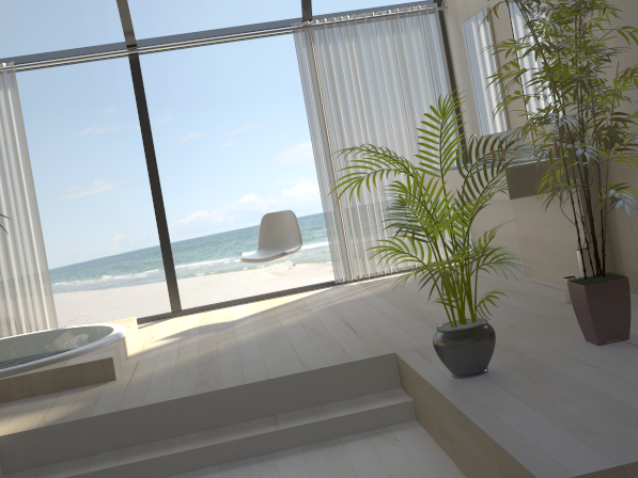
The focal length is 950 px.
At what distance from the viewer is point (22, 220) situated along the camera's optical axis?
7204mm

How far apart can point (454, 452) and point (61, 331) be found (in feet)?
12.4

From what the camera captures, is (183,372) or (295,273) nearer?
(183,372)

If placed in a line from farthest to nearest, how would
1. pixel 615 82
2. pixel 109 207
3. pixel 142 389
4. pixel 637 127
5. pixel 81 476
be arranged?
pixel 109 207
pixel 142 389
pixel 637 127
pixel 81 476
pixel 615 82

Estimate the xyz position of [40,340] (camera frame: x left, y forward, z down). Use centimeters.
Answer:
(189, 670, 68)

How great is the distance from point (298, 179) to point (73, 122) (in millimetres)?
4145

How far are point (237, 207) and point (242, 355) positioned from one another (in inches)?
494

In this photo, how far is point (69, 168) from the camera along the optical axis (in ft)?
56.1

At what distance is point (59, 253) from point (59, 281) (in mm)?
482

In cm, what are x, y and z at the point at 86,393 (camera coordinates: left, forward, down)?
(119, 506, 78)

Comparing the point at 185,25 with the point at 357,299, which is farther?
the point at 185,25

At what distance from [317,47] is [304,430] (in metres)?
3.85

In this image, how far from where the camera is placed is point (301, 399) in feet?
15.0

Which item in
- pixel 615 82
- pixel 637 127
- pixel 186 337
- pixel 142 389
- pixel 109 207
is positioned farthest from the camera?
pixel 109 207

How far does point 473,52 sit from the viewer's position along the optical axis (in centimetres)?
687

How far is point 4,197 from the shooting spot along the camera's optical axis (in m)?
7.21

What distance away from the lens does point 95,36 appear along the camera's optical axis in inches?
676

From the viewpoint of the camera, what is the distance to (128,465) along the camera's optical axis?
4.22m

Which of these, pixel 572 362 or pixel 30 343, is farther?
pixel 30 343

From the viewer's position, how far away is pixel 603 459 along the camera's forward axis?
8.70ft

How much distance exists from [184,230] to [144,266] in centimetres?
94

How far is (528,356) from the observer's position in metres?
4.01

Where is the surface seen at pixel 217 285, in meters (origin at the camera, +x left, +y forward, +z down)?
(1.85, 17.76, 0.84)
